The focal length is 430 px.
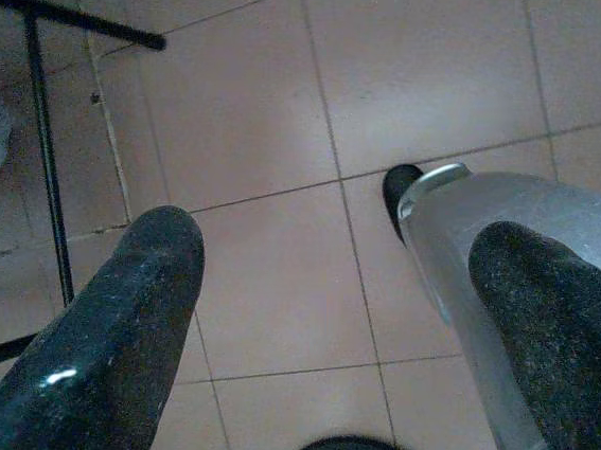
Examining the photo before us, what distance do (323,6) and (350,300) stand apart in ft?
1.390

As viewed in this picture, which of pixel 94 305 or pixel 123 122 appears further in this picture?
pixel 123 122

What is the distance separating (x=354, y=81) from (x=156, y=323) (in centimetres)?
57.8

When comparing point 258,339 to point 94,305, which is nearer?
point 94,305

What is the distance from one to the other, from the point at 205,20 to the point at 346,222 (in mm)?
367

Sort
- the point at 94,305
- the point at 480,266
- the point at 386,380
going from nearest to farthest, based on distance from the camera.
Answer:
1. the point at 94,305
2. the point at 480,266
3. the point at 386,380

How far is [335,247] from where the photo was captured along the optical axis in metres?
0.641

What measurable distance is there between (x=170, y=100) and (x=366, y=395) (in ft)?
1.798

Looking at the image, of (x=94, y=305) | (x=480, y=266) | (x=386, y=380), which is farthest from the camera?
(x=386, y=380)

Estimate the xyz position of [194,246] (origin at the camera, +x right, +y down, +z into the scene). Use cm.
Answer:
(-2.2, 0.4, 9.2)

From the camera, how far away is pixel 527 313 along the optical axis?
0.077 m

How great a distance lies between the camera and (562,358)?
0.068 meters

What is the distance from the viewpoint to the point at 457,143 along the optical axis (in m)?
0.576

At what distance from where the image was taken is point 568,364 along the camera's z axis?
0.066 metres

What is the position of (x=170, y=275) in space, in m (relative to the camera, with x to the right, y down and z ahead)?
(-0.023, 0.009, 0.076)

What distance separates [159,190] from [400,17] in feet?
1.450

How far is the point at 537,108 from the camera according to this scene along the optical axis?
1.791 feet

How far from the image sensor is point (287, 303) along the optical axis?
0.675 m

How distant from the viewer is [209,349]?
0.723 m

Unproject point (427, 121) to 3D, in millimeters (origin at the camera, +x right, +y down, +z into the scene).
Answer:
(174, -142, 581)

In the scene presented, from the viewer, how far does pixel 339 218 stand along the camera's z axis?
0.632 metres

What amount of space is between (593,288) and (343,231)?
1.863ft
